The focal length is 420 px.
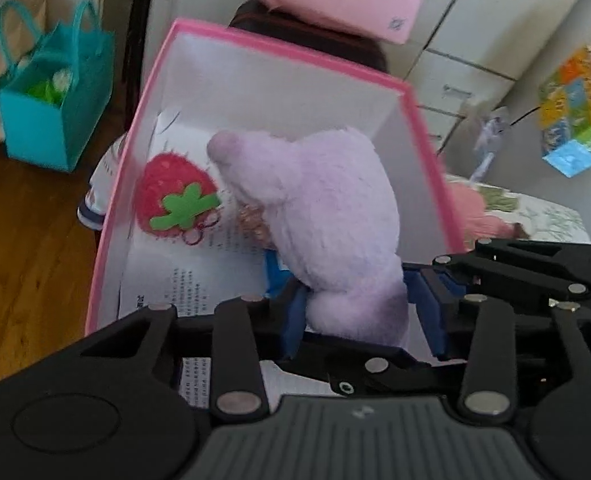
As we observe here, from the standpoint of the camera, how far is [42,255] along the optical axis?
0.905m

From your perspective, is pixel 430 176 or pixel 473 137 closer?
pixel 430 176

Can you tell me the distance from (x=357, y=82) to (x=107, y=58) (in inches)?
32.38

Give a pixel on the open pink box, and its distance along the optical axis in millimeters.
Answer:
(415, 121), 319 millimeters

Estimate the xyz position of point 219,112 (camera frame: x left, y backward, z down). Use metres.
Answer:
(0.068, -0.354, -0.108)

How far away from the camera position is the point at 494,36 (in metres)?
0.959

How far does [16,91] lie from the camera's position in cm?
72.1

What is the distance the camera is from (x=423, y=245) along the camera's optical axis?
29.3 centimetres

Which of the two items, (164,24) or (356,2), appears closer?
(356,2)

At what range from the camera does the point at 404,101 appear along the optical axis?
0.336 m

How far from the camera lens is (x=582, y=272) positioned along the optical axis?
0.484 feet

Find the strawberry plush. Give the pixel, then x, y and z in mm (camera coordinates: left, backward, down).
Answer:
[177, 203], at (82, -286, -23)

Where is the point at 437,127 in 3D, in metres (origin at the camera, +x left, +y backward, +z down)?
(-0.444, -1.248, -0.351)

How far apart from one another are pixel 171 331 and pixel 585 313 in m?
0.099

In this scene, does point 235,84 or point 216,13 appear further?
point 216,13

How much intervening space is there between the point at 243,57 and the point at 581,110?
0.794 m

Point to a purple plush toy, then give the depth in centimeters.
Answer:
[325, 223], 13.4 centimeters

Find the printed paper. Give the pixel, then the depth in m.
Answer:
[185,286], 0.291 m

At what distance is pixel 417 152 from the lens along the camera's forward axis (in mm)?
312

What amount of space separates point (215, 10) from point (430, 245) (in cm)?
85.2

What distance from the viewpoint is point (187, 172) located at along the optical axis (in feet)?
0.968
